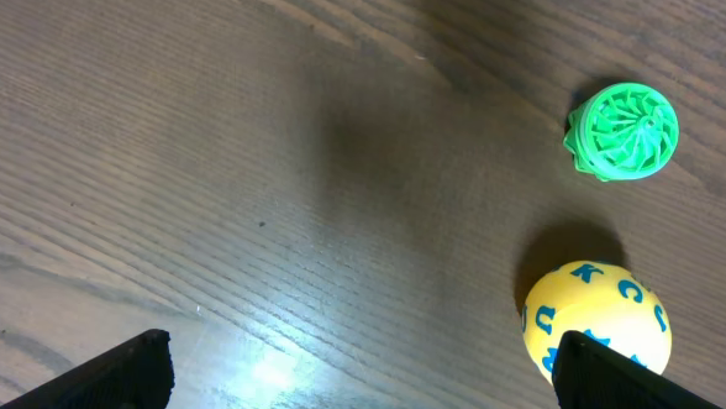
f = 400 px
Input: What's the camera's distance to the spot at pixel (708, 66)? Answer in mm. Answer in a sentence.
Output: It's 239 mm away.
Input: Any idea how far the spot at pixel (699, 304) is from the spot at pixel (345, 404)? Answer in mm. Tell me briefly.
Output: Estimated: 216 mm.
Input: The spot at pixel (345, 404) is how far from the camera? Answer in mm. Tell me briefly.
Output: Around 230 mm.
Input: Estimate the camera's range to the spot at pixel (525, 148). Answer in mm. Tell me briefly.
Output: Roughly 236 mm from the viewpoint.
Input: i need the depth for the spot at pixel (454, 25)
Answer in mm. Answer in a sentence.
Output: It's roughly 238 mm from the lens.
Input: the depth at the spot at pixel (699, 304)? Answer in mm. Answer in a sentence.
Output: That's 235 mm.
